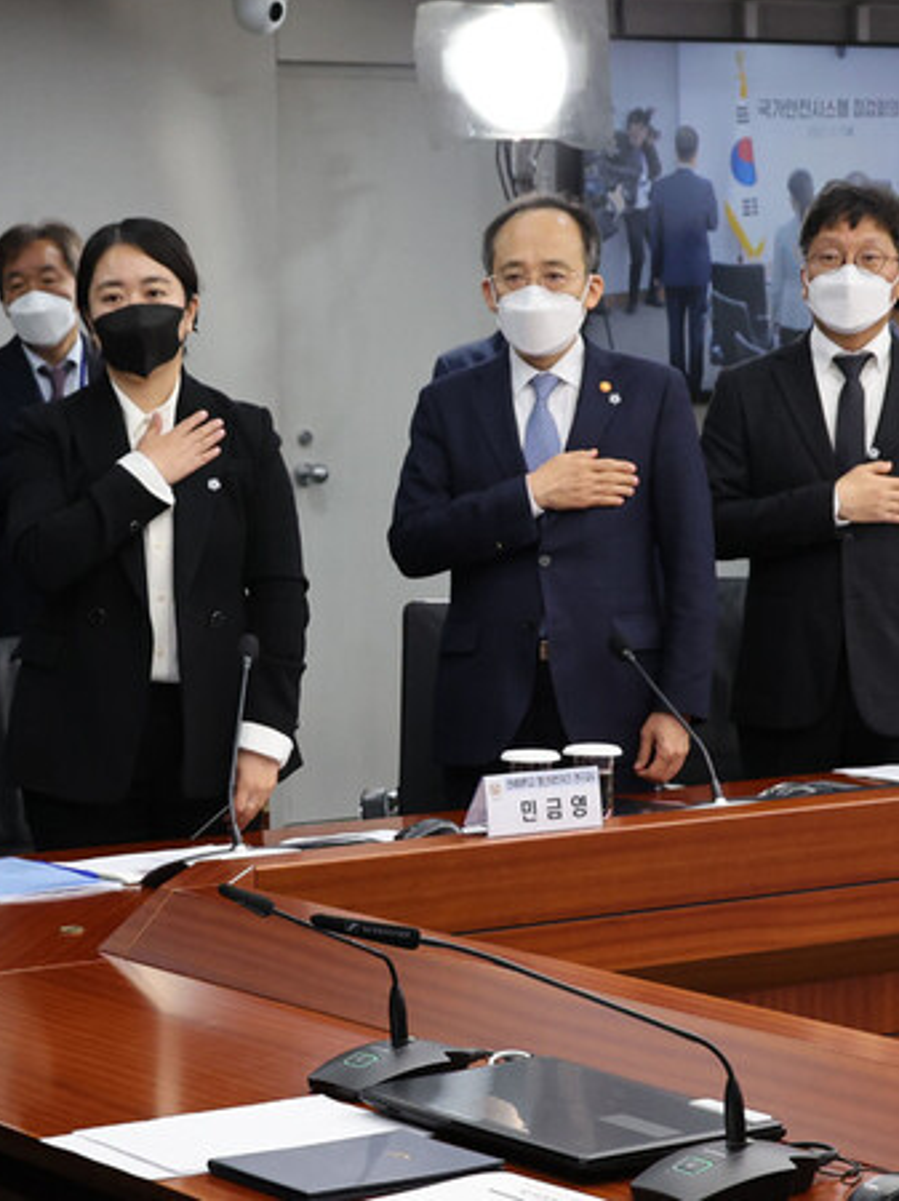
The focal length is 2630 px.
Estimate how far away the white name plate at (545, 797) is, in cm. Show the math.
Opposite edges: (468, 810), (602, 797)
Actual size across the view ≈ 16.8 cm
Apparent size = sqrt((602 - 468)^2 + (810 - 797)^2) = 135 px
Distance from the camera = focal length * actual size / apparent size = 2630 * 16.8 / 135 = 327.3 cm
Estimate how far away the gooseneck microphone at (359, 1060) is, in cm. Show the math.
Opposite edges: (219, 886), (407, 1078)
Actual size across the view ≈ 22.2 cm
Apparent size = sqrt((407 - 219)^2 + (1078 - 886)^2) = 269 px
Distance from the camera = focal length * actual size / apparent size = 2630 * 22.2 / 269 = 217.0 cm
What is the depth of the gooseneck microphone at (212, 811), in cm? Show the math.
Opposite edges: (259, 637), (155, 889)
Actual size across the view ≈ 35.6 cm
Apparent size = sqrt((259 - 155)^2 + (889 - 637)^2) = 273 px
Distance from the camera = focal length * actual size / apparent size = 2630 * 35.6 / 273 = 343.0 cm
